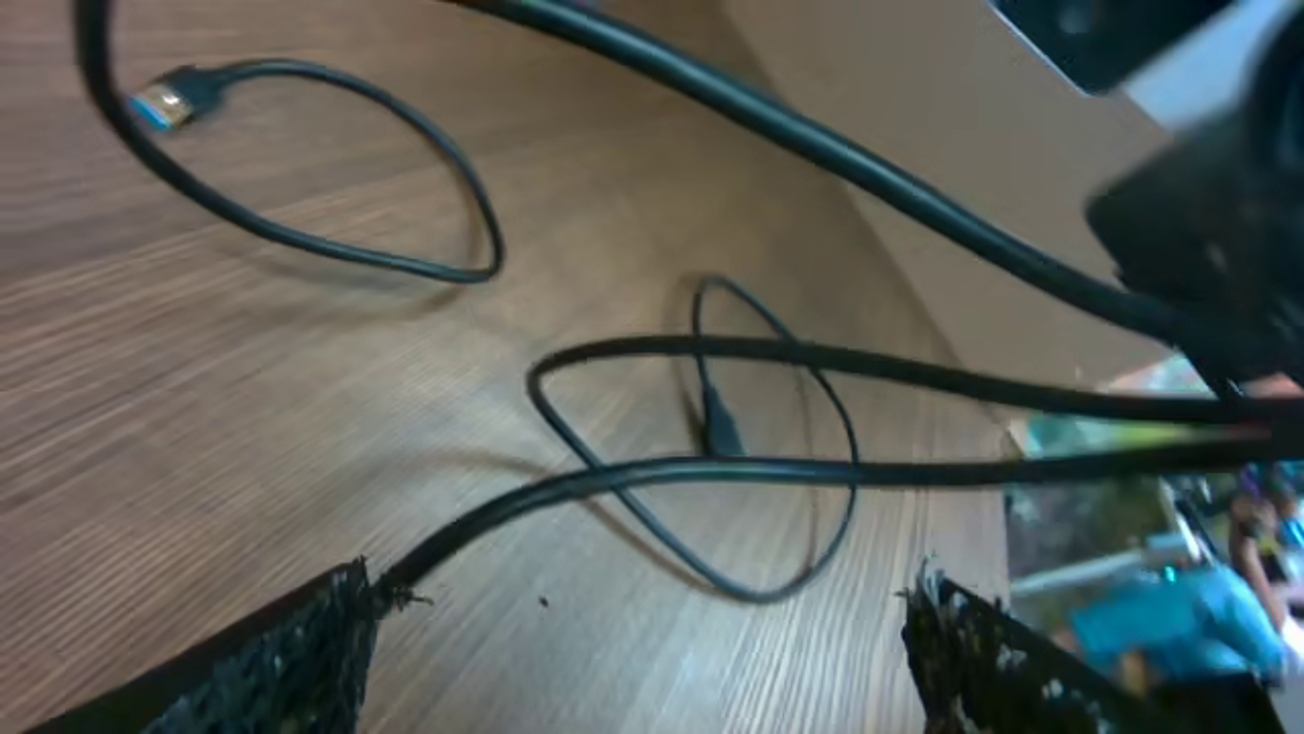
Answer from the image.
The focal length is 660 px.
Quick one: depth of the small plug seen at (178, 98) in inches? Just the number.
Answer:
9.1
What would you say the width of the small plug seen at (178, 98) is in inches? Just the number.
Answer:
0.7
